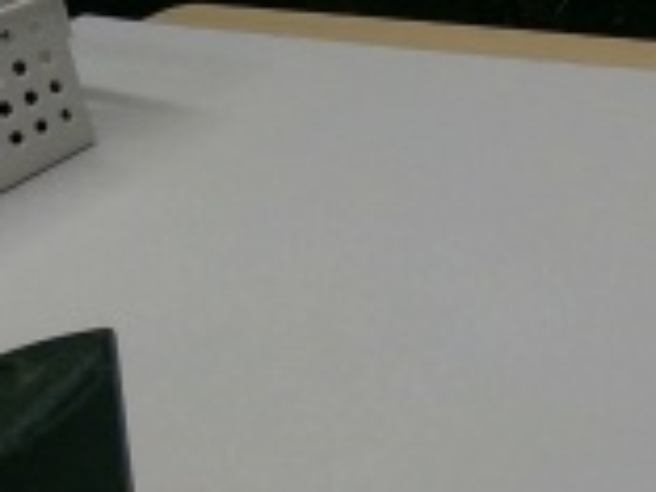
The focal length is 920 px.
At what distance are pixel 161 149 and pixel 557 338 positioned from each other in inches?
10.72

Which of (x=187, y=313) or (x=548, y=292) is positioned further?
(x=187, y=313)

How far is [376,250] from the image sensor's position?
370 mm

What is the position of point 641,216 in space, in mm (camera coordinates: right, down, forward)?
(125, -12, 350)

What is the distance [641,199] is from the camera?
0.361m

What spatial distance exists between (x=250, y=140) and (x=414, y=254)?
6.29 inches

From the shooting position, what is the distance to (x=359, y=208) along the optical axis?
1.320 feet

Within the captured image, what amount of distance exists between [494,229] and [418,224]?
33 mm

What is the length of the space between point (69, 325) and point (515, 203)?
0.598 ft

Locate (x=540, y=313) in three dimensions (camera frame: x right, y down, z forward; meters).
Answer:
(0.074, 0.023, 0.311)

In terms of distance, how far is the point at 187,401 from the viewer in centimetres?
31.2

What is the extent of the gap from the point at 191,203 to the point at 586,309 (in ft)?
0.671

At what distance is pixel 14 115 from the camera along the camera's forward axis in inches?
19.11

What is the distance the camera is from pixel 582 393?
0.893ft

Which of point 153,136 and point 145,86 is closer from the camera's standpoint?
point 153,136

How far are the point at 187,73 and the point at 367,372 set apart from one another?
13.63 inches

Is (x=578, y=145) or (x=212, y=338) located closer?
(x=212, y=338)

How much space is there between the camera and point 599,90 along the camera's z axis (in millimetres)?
461

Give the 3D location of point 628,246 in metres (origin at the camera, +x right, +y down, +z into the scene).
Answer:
(0.114, 0.000, 0.335)

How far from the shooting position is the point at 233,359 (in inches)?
12.87

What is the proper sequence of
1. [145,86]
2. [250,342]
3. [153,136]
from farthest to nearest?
[145,86] > [153,136] > [250,342]

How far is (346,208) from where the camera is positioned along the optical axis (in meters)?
0.405

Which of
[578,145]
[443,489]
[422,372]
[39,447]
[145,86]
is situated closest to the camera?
[39,447]
